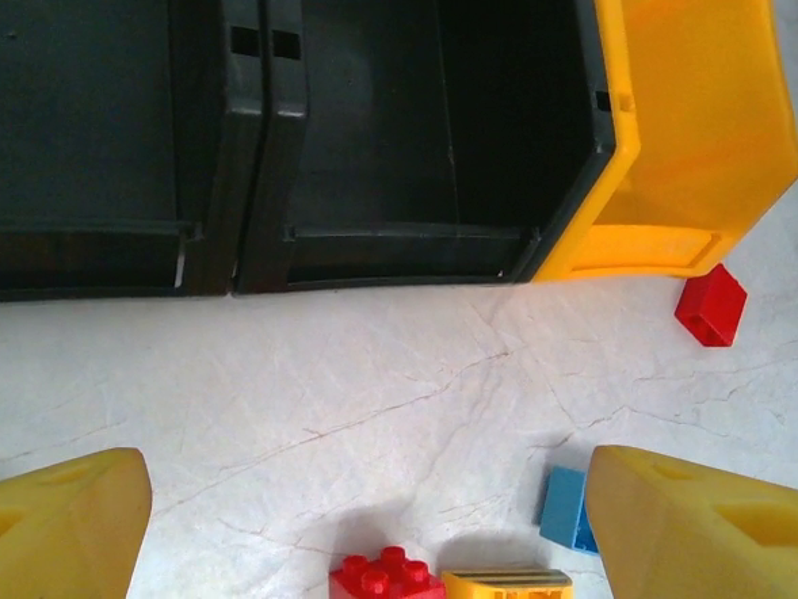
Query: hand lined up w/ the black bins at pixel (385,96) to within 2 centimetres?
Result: No.
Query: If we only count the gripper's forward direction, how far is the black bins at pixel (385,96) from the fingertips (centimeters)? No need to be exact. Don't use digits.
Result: Eighteen centimetres.
